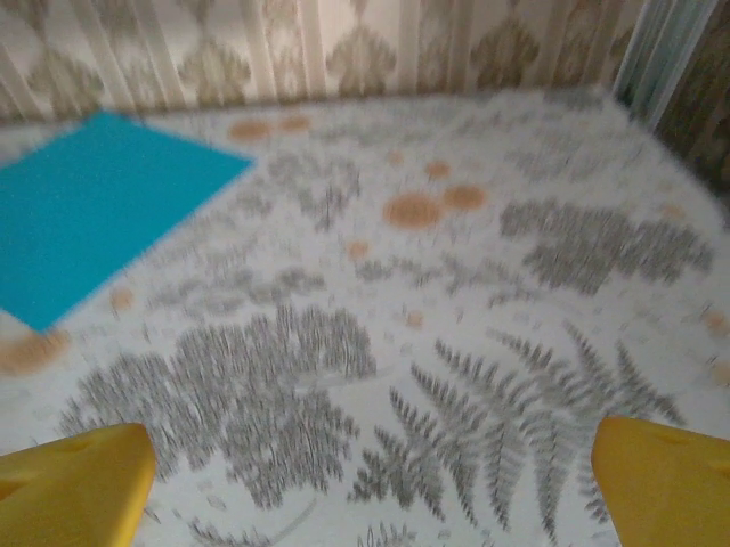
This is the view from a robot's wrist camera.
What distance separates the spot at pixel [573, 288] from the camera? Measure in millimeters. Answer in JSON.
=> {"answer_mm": 263}
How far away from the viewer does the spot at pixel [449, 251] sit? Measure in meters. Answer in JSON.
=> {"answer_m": 0.29}
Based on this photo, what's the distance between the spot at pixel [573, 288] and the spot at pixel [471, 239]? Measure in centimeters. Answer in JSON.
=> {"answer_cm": 7}
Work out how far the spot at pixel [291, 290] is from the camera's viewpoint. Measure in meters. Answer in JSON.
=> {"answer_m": 0.27}
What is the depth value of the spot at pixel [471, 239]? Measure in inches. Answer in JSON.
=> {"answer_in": 12}
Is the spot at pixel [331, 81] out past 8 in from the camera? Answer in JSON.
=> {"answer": true}
